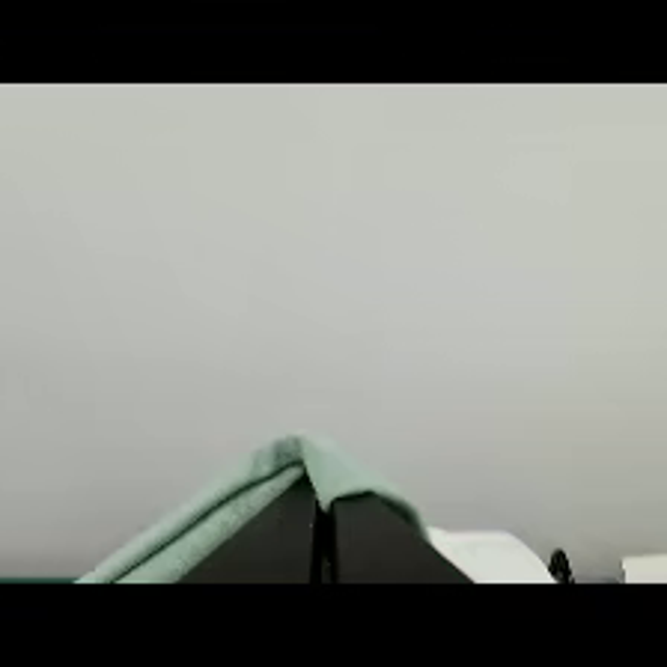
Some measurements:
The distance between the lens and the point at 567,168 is 555 millimetres.
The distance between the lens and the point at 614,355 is 612 millimetres.
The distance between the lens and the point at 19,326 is 619 millimetres.
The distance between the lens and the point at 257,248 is 584 millimetres.
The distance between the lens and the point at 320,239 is 580 millimetres.
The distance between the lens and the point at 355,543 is 119 millimetres.
